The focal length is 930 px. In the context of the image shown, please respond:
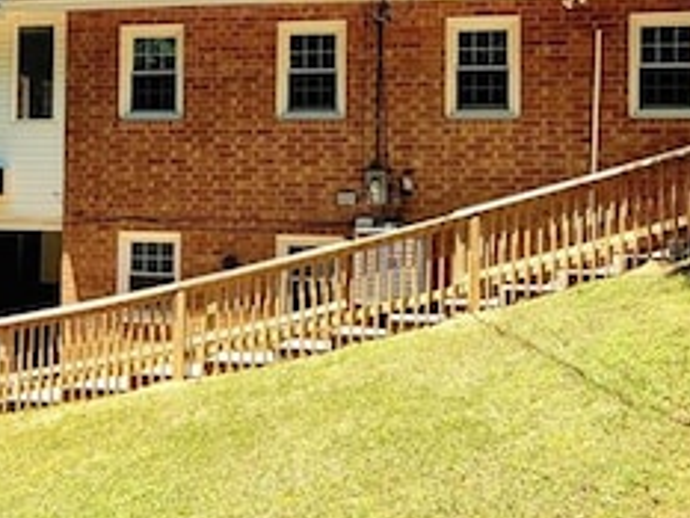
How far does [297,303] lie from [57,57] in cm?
554

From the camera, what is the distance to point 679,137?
12.0m

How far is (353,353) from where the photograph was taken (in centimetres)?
998

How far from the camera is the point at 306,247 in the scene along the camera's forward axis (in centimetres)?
1280

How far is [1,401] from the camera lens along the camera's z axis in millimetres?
11071

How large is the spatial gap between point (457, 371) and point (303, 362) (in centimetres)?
216

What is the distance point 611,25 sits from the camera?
12072mm

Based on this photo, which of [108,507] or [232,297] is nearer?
[108,507]

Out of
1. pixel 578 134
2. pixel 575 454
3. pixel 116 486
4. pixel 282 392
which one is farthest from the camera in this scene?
pixel 578 134

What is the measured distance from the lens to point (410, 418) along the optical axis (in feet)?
25.2

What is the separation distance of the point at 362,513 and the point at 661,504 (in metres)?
1.83

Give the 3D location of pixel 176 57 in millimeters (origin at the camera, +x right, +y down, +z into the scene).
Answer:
(-2454, -2925, 13130)

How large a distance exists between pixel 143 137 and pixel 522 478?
8.75 meters

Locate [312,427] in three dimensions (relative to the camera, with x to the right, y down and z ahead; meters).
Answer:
(-0.29, 1.42, 7.97)

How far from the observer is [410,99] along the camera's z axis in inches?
493

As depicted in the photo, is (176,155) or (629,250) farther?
(176,155)

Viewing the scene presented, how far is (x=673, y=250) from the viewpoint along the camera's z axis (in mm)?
10735

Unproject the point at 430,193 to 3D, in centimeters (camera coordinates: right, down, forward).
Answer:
(114, -90, 1254)

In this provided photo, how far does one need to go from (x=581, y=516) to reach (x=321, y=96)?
843 centimetres

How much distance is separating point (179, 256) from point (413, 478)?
7.43m

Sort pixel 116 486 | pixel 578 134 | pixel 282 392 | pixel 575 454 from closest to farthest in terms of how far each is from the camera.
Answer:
1. pixel 575 454
2. pixel 116 486
3. pixel 282 392
4. pixel 578 134

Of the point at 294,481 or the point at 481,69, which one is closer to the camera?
the point at 294,481

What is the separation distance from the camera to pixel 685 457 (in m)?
5.92
